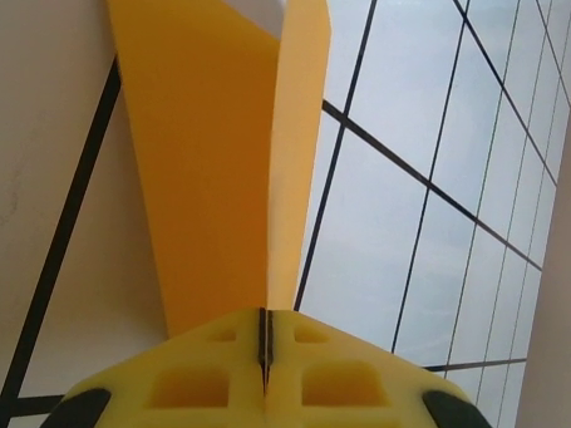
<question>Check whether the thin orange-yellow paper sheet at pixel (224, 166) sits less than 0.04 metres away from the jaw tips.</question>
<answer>Nope</answer>
